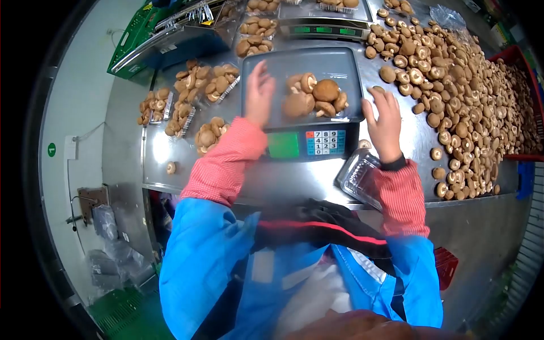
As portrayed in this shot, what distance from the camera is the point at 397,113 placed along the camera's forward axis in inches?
10.90

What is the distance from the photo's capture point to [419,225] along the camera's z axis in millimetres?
272

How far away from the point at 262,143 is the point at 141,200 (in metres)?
0.826

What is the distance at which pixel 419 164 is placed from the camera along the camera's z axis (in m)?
0.495

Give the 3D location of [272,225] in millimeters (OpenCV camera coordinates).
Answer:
(-29, 87, 257)

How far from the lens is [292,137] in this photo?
18.97 inches

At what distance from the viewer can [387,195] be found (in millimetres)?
303

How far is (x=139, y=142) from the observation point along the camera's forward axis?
0.640 metres

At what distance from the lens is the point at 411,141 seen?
1.653 ft

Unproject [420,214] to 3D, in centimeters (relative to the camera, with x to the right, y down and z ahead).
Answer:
(26.0, 9.2, 27.1)

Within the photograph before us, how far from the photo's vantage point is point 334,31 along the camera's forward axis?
46.1 centimetres

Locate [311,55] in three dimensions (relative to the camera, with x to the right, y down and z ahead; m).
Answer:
(0.057, -0.312, 0.402)

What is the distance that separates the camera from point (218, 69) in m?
0.516
